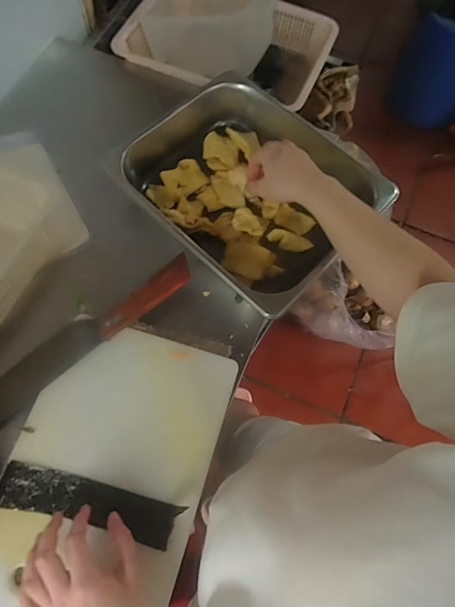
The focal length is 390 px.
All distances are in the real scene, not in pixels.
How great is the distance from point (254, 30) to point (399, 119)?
1302 millimetres

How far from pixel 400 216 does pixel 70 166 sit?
129.6 cm

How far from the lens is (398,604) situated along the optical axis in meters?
0.165

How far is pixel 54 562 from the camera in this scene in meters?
0.352

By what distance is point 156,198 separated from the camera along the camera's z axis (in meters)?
0.566

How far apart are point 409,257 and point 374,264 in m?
0.035

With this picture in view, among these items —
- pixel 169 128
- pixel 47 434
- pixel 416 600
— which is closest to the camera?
pixel 416 600

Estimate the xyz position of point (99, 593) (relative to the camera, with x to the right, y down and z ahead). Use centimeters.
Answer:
(-11.2, 25.4, 34.2)

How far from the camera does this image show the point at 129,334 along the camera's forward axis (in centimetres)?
48.4

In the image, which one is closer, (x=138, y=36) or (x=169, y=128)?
(x=169, y=128)

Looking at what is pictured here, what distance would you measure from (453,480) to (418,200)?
1.778 metres

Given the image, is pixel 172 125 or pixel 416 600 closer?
pixel 416 600

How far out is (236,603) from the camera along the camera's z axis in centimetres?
28.4

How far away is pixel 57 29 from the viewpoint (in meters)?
0.696

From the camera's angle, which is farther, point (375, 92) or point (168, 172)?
point (375, 92)

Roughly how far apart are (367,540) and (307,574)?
44 millimetres

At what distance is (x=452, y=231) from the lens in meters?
1.669

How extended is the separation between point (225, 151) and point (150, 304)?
26.4cm

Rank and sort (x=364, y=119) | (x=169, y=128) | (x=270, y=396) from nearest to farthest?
1. (x=169, y=128)
2. (x=270, y=396)
3. (x=364, y=119)

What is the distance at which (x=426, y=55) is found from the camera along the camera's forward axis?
1.421 meters

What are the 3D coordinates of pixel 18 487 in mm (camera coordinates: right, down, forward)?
(-227, 199, 424)

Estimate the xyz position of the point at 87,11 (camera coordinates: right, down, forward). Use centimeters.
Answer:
(-25.5, -53.0, 71.0)

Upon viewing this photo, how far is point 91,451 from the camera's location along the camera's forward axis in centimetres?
44.0
